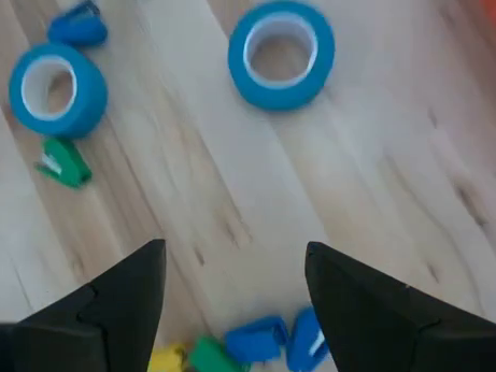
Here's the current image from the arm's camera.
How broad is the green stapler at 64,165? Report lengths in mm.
Just about 38 mm.

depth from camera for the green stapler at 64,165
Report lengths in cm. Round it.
The depth is 24 cm.

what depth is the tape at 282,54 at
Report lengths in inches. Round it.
9 in or so.

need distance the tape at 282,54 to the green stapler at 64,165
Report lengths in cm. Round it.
Roughly 16 cm in a straight line.

